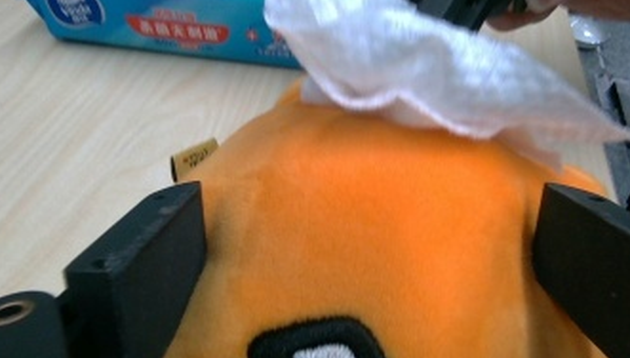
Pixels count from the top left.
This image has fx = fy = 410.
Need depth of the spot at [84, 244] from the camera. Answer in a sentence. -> The spot at [84, 244] sits about 7.4 inches away.
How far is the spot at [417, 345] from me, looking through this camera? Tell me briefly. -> Roughly 3.1 inches from the viewpoint.
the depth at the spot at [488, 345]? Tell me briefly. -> About 3.5 inches from the camera.
